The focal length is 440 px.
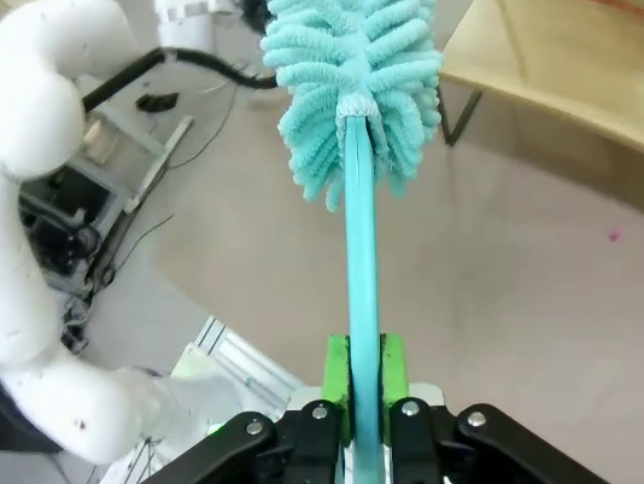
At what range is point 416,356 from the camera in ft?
1.746

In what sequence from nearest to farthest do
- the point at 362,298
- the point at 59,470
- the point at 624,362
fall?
the point at 362,298, the point at 624,362, the point at 59,470

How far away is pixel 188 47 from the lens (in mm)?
709

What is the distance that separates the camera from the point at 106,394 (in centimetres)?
45.3

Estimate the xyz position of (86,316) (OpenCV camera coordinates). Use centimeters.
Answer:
(-117.4, 37.5, 196.3)

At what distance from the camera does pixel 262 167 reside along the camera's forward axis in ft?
2.472

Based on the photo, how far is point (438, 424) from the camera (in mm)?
102

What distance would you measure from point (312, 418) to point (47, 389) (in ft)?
1.492

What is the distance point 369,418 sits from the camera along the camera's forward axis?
12.1 centimetres

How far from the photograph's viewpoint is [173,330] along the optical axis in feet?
5.477

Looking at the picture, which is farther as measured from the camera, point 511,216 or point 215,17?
point 215,17

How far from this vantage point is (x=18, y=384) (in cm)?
40.1

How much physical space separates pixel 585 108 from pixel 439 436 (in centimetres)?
44.5

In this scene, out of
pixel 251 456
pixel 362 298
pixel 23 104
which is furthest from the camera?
pixel 23 104

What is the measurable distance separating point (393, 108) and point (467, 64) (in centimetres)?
41.8

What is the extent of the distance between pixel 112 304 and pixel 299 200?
5.128 ft

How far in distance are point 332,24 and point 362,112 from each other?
3.5 cm

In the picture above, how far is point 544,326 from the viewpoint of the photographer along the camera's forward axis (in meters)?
0.473

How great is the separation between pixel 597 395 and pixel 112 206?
6.886 ft

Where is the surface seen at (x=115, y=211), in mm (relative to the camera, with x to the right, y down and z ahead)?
(-1010, -144, 1992)

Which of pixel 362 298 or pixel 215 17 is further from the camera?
pixel 215 17

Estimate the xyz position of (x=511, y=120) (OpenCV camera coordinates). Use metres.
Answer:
(0.271, -0.173, 0.573)
